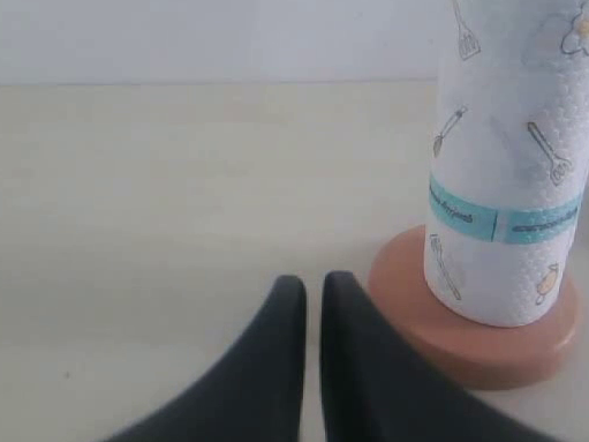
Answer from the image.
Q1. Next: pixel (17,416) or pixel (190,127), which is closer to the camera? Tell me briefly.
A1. Pixel (17,416) is nearer.

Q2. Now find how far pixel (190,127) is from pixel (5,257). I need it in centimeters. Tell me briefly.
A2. 22.7 cm

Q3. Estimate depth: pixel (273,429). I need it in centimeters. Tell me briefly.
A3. Roughly 6.3 cm from the viewpoint.

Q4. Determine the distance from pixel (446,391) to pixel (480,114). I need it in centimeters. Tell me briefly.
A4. My estimate is 18.7 cm.

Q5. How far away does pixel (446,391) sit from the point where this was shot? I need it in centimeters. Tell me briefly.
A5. I'd estimate 7.4 cm.

